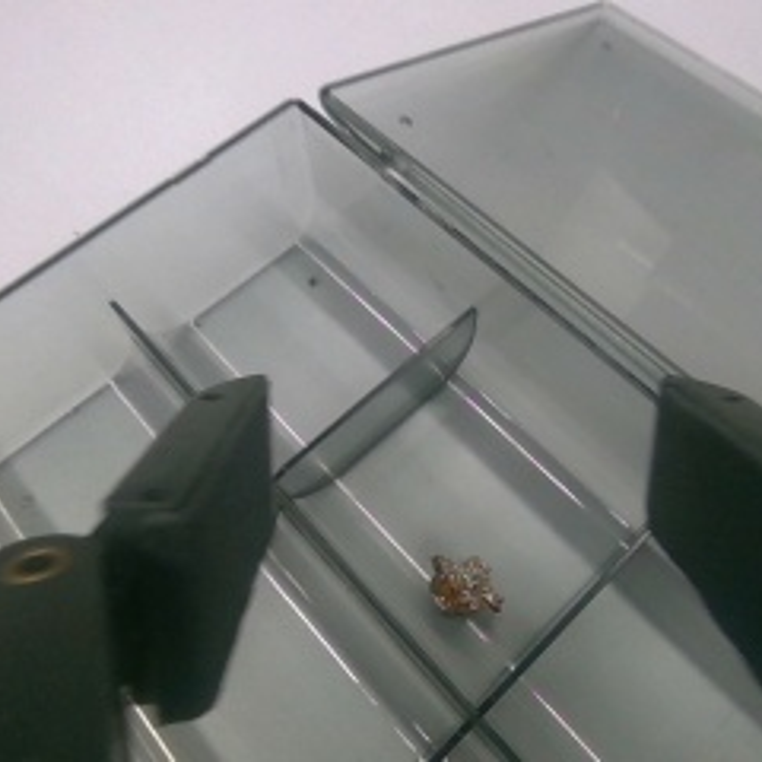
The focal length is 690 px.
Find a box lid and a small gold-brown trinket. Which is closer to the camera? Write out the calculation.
Box lid: pixel (735, 204), depth ≈ 19.8 cm
Small gold-brown trinket: pixel (468, 582), depth ≈ 15.0 cm
Depths: 15.0 < 19.8
Closer to the camera: small gold-brown trinket
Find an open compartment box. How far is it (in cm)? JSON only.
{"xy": [36, 395], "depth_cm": 16.5}
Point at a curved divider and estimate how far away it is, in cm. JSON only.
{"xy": [385, 417], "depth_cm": 16.1}
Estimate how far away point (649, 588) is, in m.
0.15
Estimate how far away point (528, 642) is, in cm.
14.5
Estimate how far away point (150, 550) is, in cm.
6.4
